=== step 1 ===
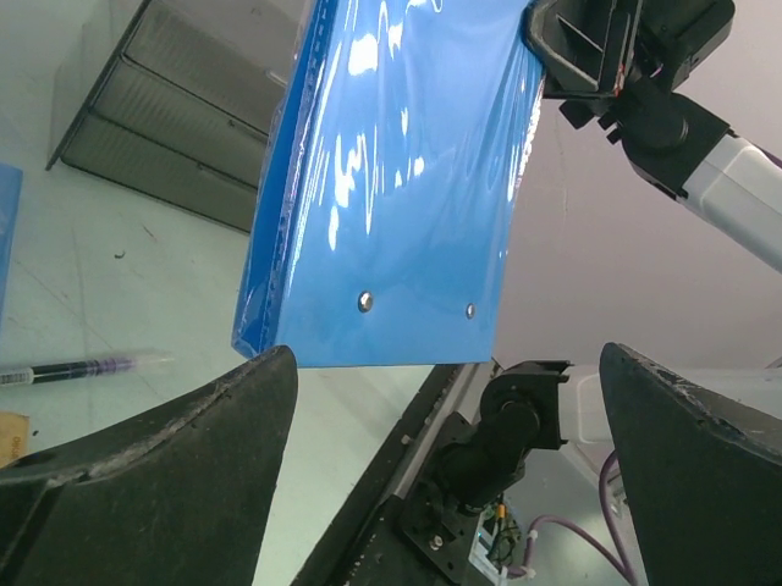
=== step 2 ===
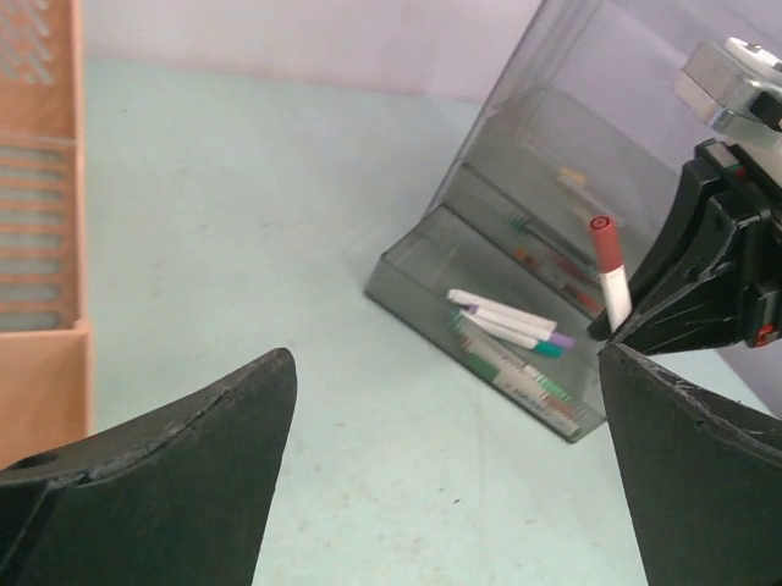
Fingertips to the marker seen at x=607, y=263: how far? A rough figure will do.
Roughly 15 cm.
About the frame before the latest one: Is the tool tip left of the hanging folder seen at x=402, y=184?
No.
